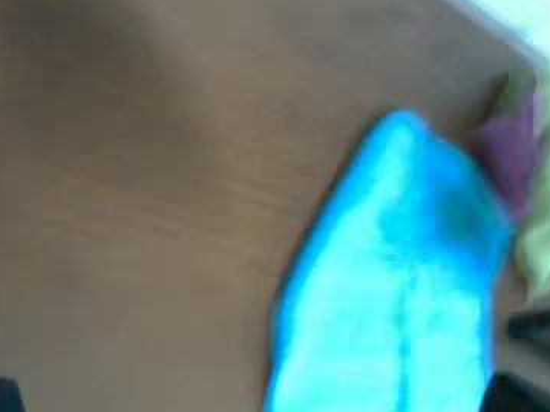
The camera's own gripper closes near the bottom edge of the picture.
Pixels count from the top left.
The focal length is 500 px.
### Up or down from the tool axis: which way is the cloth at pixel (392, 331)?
Down

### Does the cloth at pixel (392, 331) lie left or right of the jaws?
Right

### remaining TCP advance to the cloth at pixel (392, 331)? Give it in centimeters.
About 27.2 cm

